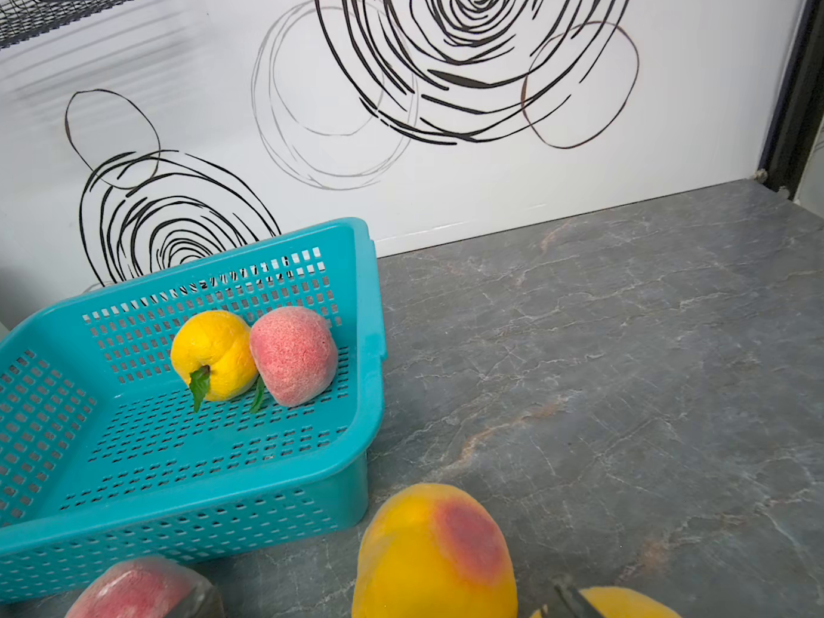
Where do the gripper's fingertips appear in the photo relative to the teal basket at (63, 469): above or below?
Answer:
below
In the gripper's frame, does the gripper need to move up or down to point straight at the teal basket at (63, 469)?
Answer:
down
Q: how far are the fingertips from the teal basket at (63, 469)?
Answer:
40.2 centimeters
